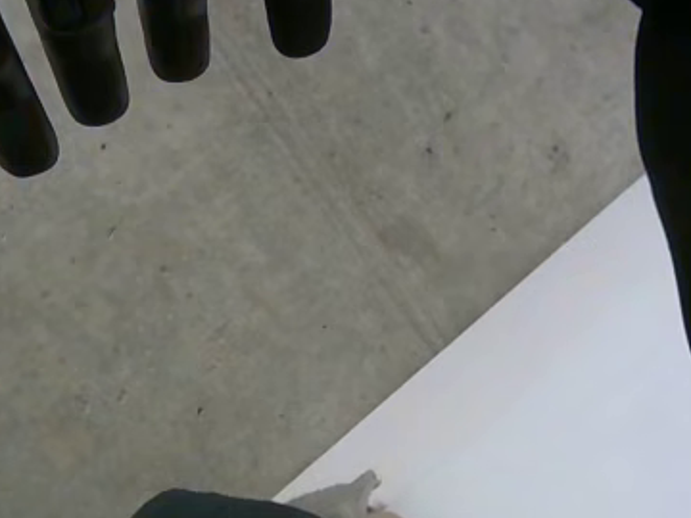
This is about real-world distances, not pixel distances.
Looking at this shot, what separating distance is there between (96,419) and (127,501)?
74 mm

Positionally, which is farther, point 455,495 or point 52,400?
point 52,400

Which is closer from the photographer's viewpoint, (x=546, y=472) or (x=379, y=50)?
(x=546, y=472)

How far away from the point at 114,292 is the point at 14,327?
8.1 cm

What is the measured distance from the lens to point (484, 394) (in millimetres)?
548

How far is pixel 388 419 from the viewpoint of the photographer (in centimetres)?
63.1

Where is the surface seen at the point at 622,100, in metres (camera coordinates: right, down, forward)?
(0.280, -0.158, 0.791)

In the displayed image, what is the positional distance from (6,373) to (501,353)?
0.390m

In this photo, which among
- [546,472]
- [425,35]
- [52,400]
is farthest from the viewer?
[425,35]

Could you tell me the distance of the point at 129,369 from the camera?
0.608 m

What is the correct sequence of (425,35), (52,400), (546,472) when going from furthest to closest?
1. (425,35)
2. (52,400)
3. (546,472)

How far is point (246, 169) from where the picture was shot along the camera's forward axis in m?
0.652

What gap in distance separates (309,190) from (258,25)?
14.5 centimetres

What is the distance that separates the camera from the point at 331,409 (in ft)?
2.174

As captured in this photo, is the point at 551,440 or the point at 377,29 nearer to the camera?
the point at 551,440

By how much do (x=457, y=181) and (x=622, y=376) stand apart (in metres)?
0.315

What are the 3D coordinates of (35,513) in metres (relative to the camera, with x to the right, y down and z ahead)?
(-0.248, 0.203, 0.574)

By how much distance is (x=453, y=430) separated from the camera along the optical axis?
0.524m

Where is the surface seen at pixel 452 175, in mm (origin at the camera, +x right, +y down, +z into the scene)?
(98, -76, 718)

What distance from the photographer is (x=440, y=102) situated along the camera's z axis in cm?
71.9

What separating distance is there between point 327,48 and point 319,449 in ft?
1.159

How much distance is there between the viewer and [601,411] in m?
0.423

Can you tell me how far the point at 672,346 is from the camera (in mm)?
440
